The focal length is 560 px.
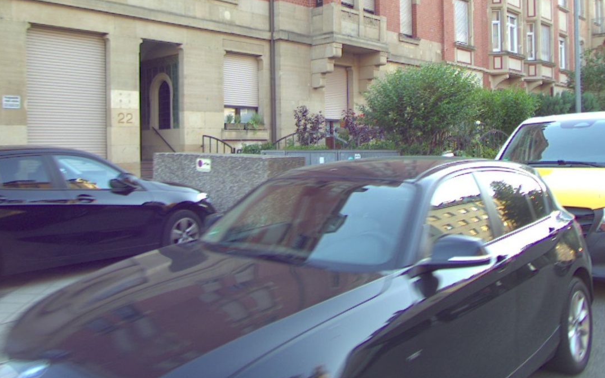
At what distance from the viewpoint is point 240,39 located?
48.3 ft

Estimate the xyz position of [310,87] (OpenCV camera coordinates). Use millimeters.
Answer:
(233, -2893, 16557)

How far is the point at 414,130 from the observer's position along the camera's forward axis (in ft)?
32.4

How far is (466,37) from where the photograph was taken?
81.4 feet

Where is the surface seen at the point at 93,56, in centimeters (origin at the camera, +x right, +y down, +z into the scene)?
(-459, -278, 1164)

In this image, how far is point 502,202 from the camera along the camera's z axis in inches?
167

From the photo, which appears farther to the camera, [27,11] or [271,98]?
[271,98]

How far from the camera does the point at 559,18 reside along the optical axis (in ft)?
109

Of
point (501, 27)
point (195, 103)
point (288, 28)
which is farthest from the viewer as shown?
point (501, 27)

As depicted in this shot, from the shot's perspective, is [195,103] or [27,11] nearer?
[27,11]

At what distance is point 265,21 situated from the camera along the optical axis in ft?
50.8

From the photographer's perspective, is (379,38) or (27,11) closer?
(27,11)

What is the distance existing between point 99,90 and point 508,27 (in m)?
20.9

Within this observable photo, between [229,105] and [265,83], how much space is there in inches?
52.1

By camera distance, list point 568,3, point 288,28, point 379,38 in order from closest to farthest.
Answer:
point 288,28 < point 379,38 < point 568,3

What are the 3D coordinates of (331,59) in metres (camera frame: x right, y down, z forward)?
(0.84, -3.63, 16.29)

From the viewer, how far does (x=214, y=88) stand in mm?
14098

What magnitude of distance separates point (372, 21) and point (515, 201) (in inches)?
562

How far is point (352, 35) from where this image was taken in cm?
1658

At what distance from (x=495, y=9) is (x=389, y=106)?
786 inches

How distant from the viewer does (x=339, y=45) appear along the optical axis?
52.7ft

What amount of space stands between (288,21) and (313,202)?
12469 millimetres

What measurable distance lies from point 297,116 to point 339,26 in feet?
9.09
